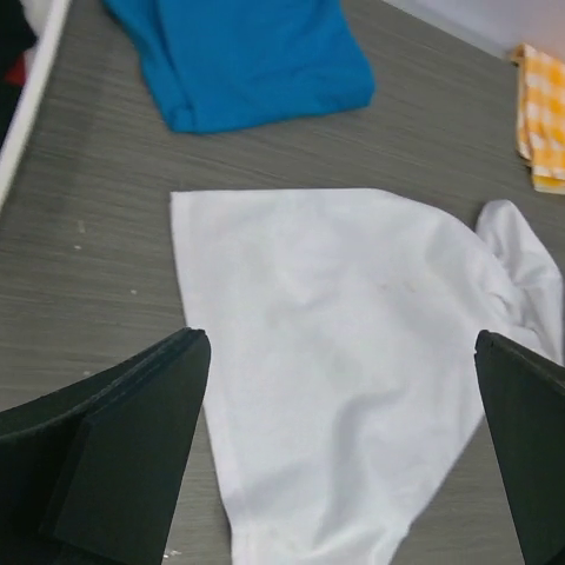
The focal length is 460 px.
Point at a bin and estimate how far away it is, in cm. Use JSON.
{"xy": [20, 134], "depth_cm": 29.6}
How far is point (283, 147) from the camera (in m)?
0.468
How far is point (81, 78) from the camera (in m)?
0.395
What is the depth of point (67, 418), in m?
0.077
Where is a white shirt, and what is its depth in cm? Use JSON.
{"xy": [328, 284], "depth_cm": 46.4}
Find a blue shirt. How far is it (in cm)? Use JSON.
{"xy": [246, 60], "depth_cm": 43.8}
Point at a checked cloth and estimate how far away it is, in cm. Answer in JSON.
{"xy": [557, 118], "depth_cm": 66.4}
